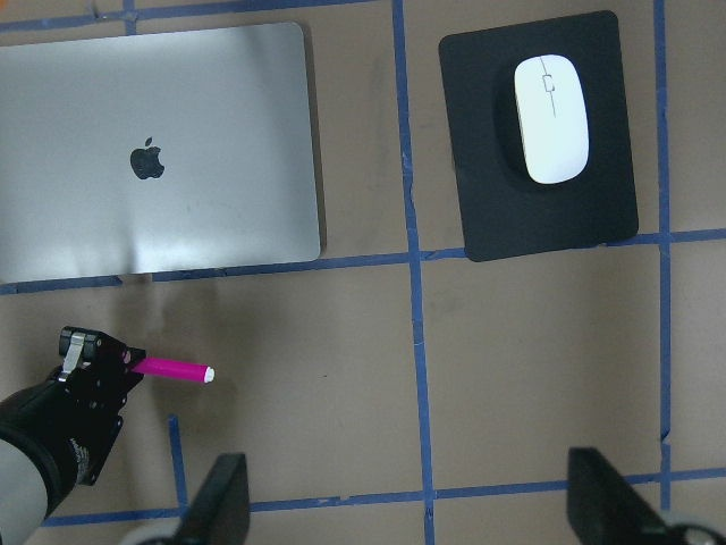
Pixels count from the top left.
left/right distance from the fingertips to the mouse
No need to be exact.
I need to move sideways to line up with the mouse, and the move is 0.15m right.
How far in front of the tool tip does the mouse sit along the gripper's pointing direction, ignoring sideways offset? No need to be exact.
The axial distance from the jaws to the mouse is 0.32m.
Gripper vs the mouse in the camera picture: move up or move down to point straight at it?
Seen from the hand camera, aiming at the mouse calls for a shift up.
